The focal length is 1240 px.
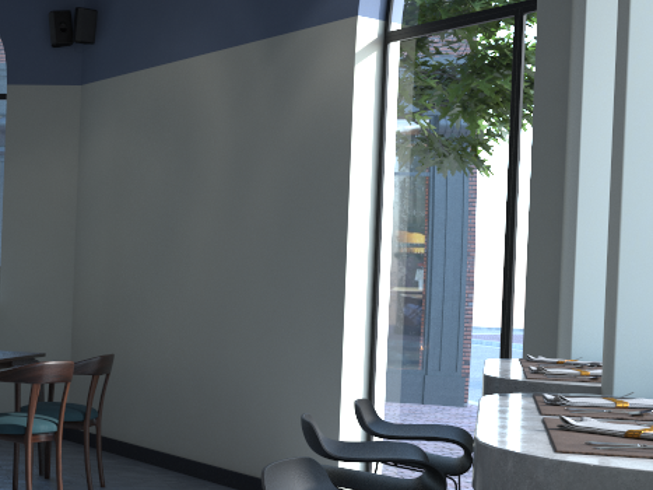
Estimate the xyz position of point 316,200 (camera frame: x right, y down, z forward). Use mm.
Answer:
(-57, -242, 6894)

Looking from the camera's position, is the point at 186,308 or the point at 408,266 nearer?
the point at 408,266

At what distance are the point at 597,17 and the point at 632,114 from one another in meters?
1.70

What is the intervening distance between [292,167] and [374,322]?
1032 mm

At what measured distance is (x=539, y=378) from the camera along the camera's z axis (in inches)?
131

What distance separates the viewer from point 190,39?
807 centimetres

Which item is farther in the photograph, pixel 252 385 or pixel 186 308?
pixel 186 308

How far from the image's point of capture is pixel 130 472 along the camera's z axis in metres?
7.80

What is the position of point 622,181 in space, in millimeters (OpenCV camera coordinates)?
(682, -145, 2922)

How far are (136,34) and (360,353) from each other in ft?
10.5

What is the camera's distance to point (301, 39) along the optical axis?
23.3 feet

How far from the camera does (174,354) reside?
26.4 feet

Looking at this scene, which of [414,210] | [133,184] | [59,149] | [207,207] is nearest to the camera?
[414,210]

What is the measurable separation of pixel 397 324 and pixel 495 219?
2.88ft

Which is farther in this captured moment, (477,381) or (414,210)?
(414,210)

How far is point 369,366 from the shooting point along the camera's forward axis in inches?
266

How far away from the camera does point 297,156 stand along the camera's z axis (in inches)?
278

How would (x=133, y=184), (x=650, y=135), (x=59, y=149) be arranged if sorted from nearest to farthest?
(x=650, y=135) < (x=133, y=184) < (x=59, y=149)

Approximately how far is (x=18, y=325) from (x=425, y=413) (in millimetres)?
4094

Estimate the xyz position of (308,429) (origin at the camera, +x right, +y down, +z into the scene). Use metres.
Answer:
(-0.05, 0.51, 3.45)

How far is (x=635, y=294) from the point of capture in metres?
2.91

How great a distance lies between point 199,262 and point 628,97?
5.16 m

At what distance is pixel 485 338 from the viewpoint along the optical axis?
6.09 meters
